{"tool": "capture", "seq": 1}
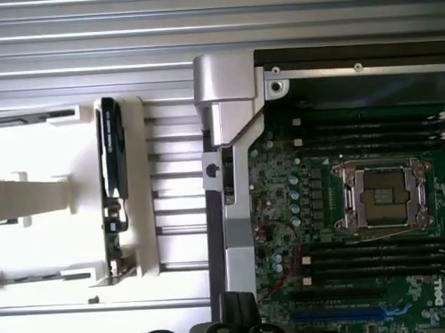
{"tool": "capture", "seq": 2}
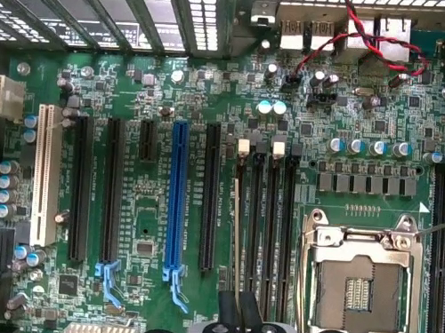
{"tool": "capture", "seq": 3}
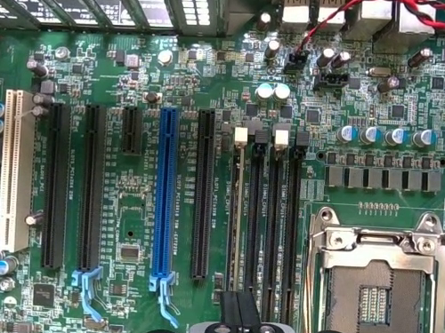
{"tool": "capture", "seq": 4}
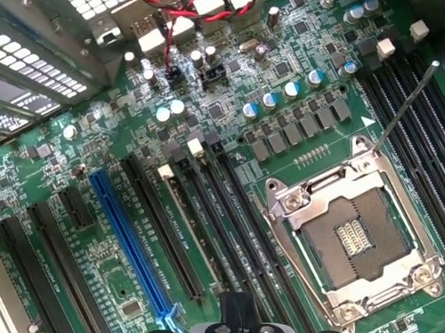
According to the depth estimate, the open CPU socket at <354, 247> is 204 mm from the camera.
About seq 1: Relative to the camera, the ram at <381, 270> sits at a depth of 357 mm.
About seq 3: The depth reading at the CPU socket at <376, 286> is 190 mm.
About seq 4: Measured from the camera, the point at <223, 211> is 201 mm away.
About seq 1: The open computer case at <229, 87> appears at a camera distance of 213 mm.
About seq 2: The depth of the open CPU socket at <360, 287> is 219 mm.
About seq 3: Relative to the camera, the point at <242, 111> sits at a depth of 195 mm.
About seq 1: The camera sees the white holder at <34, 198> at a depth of 304 mm.
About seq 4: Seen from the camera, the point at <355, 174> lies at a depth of 204 mm.
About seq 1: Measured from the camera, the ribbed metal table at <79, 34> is 389 mm away.
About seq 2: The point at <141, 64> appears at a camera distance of 225 mm.
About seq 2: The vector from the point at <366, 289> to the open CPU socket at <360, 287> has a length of 3 mm.
